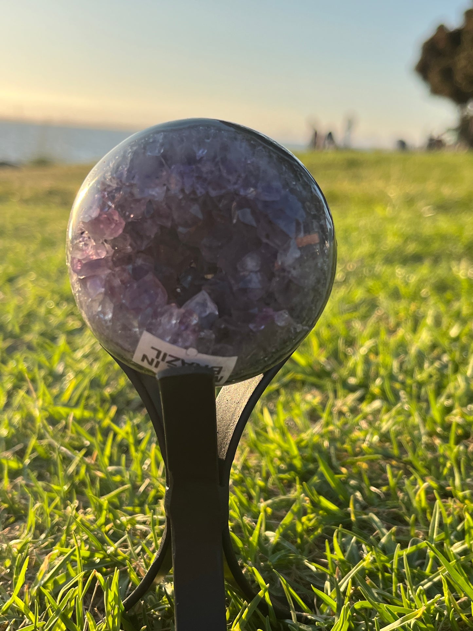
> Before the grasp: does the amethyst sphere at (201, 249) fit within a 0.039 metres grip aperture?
No.
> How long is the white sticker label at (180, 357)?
0.026 metres.
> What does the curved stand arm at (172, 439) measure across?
0.018 metres.
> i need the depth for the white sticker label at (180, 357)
0.190 metres.
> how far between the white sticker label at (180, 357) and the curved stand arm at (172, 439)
0.024 metres.
